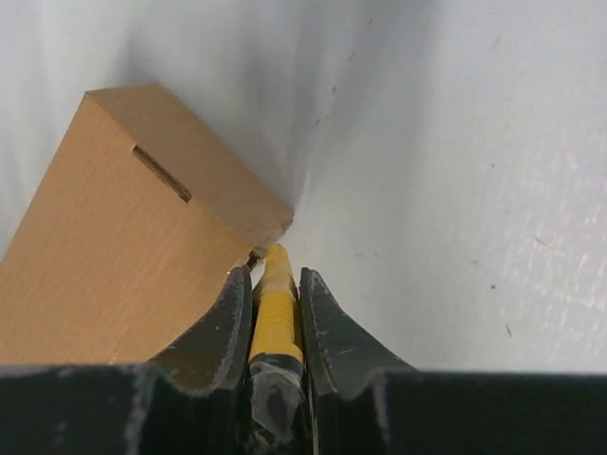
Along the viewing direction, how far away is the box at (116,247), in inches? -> 7.7
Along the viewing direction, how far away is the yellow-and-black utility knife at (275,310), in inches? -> 4.3
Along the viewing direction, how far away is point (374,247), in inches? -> 8.6
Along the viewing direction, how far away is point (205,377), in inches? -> 2.8
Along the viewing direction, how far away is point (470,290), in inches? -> 8.3
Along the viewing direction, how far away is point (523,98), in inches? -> 7.3
